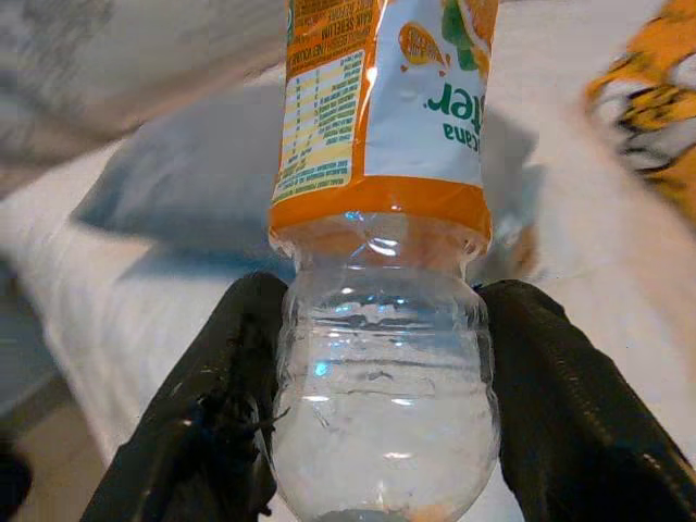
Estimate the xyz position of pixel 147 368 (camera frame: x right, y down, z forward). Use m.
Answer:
(-0.190, 0.106, 0.414)

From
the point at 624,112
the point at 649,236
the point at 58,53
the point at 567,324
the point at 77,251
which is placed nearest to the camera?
the point at 567,324

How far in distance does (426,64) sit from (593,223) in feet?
1.243

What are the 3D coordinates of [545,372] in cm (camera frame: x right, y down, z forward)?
(3.1, 1.8, 6.9)

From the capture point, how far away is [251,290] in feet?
0.285

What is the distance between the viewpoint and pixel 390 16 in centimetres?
8.2

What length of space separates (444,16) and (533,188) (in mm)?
407

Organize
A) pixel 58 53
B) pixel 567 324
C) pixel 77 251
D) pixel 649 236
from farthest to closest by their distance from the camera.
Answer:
pixel 58 53 → pixel 77 251 → pixel 649 236 → pixel 567 324

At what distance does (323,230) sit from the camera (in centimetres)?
8.2

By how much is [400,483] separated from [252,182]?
0.296 meters

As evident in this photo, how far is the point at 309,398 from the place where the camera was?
0.074 meters

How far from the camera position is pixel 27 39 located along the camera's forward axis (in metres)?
0.781

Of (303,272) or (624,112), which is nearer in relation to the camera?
(303,272)

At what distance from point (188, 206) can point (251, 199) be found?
0.071 metres

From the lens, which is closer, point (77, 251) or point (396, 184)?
point (396, 184)

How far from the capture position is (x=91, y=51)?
2.756 feet

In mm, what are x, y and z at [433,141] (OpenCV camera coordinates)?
(16, -21, 81)

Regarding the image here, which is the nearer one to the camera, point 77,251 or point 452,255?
point 452,255

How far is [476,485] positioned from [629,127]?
47.7 centimetres

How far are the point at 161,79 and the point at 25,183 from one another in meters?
0.329

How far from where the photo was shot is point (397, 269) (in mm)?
81

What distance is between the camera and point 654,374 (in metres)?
0.284

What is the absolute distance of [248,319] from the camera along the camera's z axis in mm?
79
